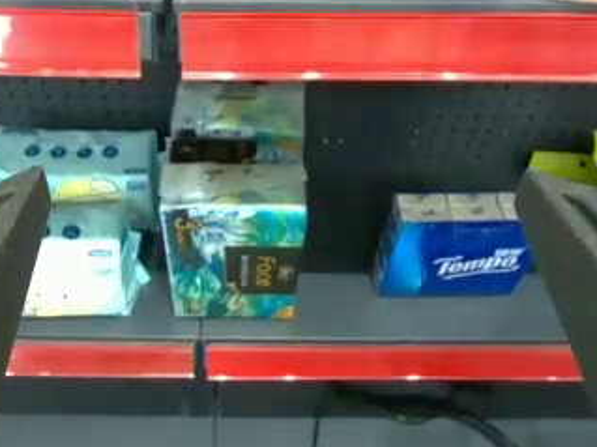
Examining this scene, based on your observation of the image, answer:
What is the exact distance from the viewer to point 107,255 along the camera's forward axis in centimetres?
59.9

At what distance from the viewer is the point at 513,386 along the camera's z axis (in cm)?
109.4

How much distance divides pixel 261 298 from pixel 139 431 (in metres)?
0.479

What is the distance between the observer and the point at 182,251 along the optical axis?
57.1 centimetres

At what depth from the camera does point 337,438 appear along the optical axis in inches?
39.75

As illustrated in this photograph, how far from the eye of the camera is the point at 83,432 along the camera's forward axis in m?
0.972

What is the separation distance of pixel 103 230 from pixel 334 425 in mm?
580

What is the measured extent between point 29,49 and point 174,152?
226 millimetres

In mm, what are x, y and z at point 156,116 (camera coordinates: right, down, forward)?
(-185, -140, 786)

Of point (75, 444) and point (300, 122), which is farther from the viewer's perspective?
point (75, 444)

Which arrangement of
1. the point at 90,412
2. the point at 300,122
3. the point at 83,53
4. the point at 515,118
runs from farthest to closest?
the point at 90,412 → the point at 515,118 → the point at 300,122 → the point at 83,53

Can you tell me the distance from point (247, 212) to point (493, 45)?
0.248m

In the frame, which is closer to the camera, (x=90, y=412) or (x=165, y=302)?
(x=165, y=302)

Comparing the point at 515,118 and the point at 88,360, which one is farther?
the point at 515,118

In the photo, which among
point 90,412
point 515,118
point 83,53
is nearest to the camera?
point 83,53

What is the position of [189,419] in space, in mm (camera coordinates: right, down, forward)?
(-177, 323, 996)

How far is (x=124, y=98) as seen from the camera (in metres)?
0.764

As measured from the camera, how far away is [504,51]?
0.381 metres

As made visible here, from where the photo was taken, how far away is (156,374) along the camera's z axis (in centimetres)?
65.6

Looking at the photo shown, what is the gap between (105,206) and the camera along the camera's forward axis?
649 mm

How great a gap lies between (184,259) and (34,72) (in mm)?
262

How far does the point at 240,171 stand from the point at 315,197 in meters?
0.267

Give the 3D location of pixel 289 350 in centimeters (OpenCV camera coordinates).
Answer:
(-0.9, 13.6, 65.8)
